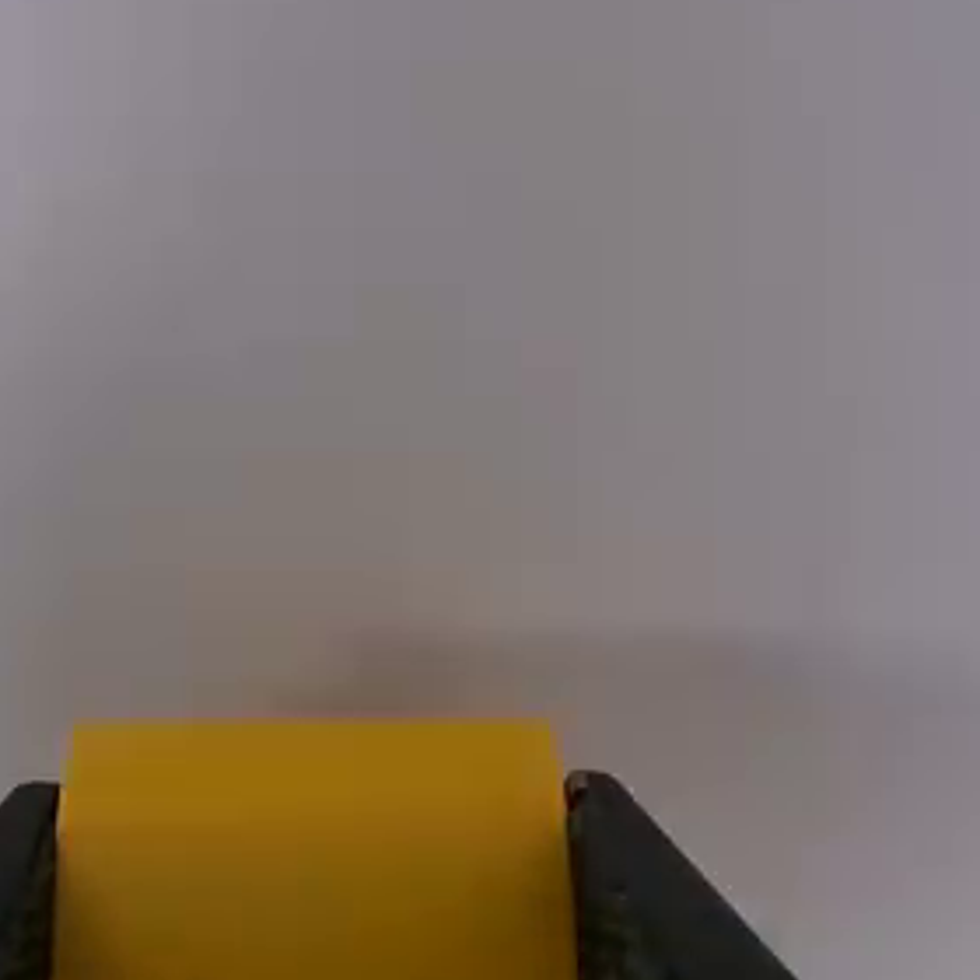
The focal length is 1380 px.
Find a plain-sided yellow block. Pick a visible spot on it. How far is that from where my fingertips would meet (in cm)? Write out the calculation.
Where the fingertips would meet: pixel (311, 858), depth ≈ 9.5 cm
Plain-sided yellow block: pixel (316, 950), depth ≈ 8.1 cm
Ahead = object depth - fingertip depth = 8.1 - 9.5 = -1.4 cm
Right of the fingertips ≈ 0.0 cm
Down from the fingertips ≈ 0.0 cm
Straight-line distance = √(ahead² + right² + down²) = √((-1.4)² + 0.0² + 0.0²) = 1.4 cm
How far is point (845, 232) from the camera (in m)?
0.10
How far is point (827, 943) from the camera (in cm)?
12.2
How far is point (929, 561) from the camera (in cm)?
11.2
